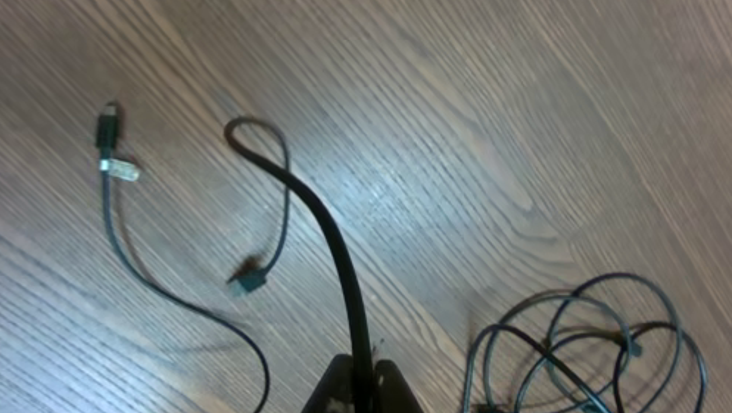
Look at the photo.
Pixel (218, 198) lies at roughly 13.0 inches from the camera.
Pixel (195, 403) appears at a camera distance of 14.1 inches.
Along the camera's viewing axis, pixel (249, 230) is 13.4 inches out.
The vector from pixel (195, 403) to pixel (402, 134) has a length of 10.0 inches.
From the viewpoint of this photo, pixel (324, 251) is 14.0 inches away.
